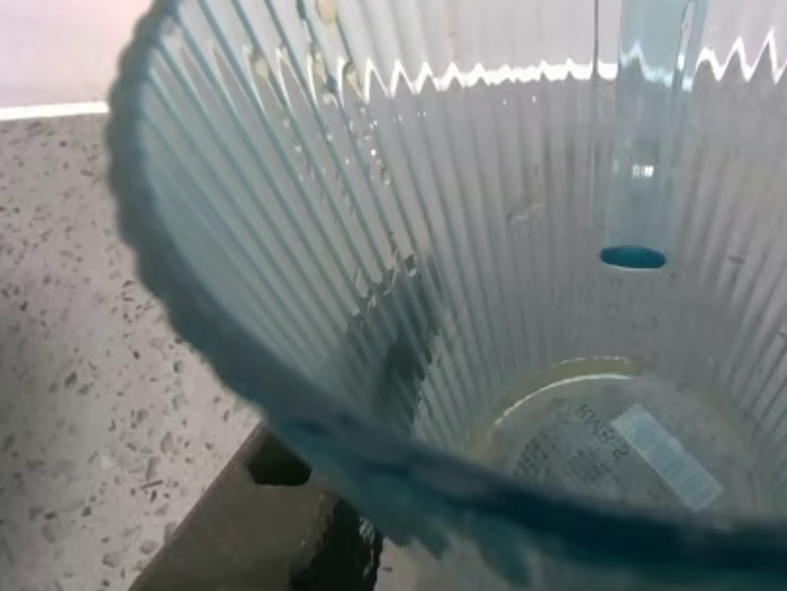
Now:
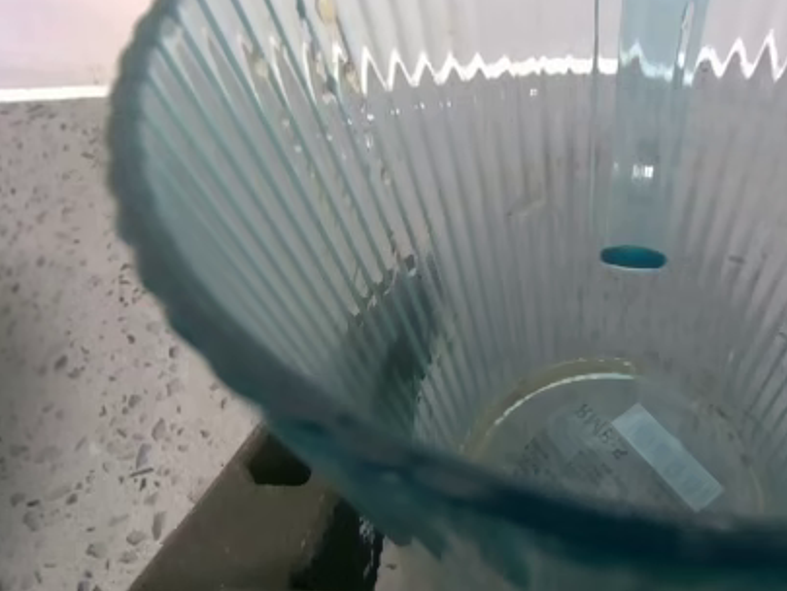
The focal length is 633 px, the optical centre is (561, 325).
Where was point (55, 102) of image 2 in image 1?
[53, 119]
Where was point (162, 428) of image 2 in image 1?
[169, 441]
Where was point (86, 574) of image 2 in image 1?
[103, 583]
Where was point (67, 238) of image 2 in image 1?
[70, 256]
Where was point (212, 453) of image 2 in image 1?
[217, 464]
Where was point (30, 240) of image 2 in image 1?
[35, 258]
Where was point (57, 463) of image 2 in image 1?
[71, 477]
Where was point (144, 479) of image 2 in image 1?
[154, 491]
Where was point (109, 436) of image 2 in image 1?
[120, 450]
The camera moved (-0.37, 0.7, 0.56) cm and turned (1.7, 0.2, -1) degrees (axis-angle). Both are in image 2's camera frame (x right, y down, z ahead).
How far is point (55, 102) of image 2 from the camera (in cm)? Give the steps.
In image 1: (53, 119)
Lens distortion: small
Without the rotation = (53, 119) rotated by (-1.7, -0.2, 1) degrees = (58, 130)
Shift in y = 130 - 102 = 28 px
Pixels from centre = 130 - 325 = -195 px
Depth = (focal length · move down - pixels from centre · move ahead) / shift = (633 · 0.7 - (-195) · 0.56) / 28 = (443.1 - (-109.2)) / 28 = 552.3 / 28 = 19.7 cm
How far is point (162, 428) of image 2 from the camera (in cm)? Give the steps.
In image 1: (169, 441)
Lens distortion: small
Without the rotation = (169, 441) rotated by (-1.7, -0.2, 1) degrees = (162, 454)
Shift in y = 454 - 428 = 26 px
Pixels from centre = 454 - 325 = 129 px
Depth = (focal length · move down - pixels from centre · move ahead) / shift = (633 · 0.7 - 129 · 0.56) / 26 = (443.1 - 72.24) / 26 = 370.86 / 26 = 14.3 cm
